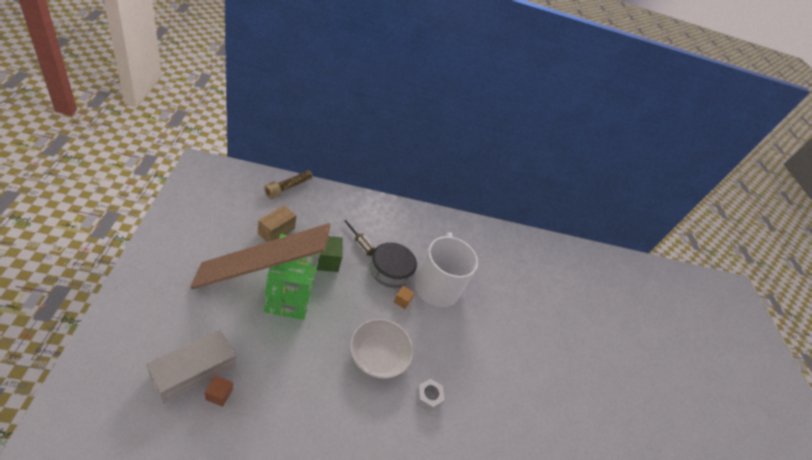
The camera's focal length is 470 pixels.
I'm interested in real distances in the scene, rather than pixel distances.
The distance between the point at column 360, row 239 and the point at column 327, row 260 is 92 mm.
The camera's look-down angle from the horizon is 45°.
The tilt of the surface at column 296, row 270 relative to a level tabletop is 0°.
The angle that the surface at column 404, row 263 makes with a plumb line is 90°.
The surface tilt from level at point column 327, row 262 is 90°.
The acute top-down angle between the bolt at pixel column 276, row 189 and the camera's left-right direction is 46°.
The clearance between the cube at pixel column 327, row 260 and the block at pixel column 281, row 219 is 60 mm.
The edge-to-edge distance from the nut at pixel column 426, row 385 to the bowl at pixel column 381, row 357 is 31 mm.
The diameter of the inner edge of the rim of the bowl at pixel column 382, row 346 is 97 mm.
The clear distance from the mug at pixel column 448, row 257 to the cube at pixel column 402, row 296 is 20 mm.
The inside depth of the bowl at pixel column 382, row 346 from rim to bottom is 23 mm.
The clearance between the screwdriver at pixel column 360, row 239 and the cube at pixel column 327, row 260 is 38 mm.
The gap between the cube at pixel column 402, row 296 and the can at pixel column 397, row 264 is 10 mm.
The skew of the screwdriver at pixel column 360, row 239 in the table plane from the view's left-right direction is 51°.
